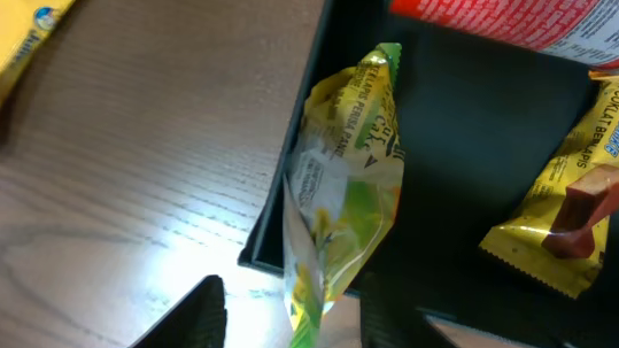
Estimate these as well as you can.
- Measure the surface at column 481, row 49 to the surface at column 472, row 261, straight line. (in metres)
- 0.11 m
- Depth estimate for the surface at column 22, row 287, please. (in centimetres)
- 23 cm
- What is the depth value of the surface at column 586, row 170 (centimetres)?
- 18 cm
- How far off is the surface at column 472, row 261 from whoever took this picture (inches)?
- 8 in
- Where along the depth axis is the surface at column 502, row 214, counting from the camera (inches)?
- 8 in
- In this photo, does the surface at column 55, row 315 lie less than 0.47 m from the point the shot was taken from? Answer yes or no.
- yes
